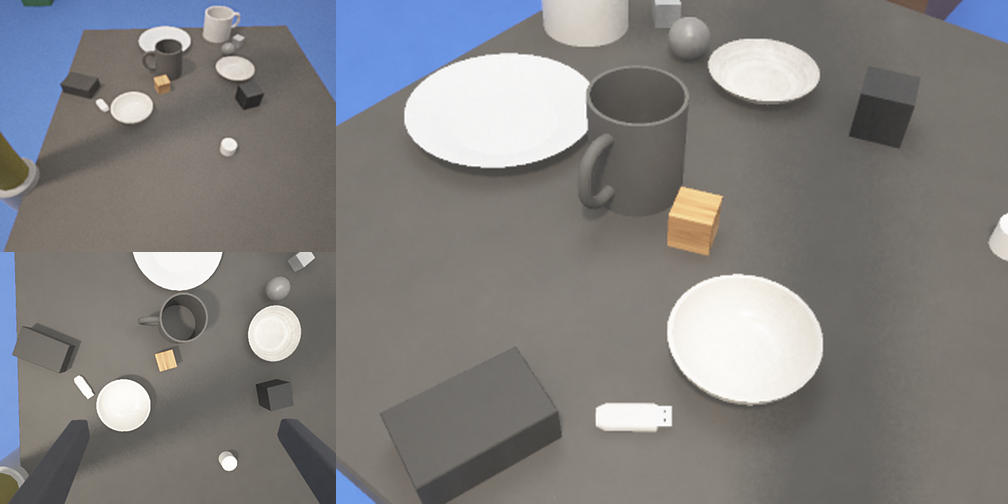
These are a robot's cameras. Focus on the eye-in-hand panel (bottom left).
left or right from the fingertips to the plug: left
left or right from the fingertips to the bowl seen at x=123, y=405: left
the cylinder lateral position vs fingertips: 12.5 cm to the right
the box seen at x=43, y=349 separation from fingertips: 38.8 cm
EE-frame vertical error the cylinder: 29.5 cm down
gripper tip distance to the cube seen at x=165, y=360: 33.1 cm
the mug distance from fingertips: 37.4 cm
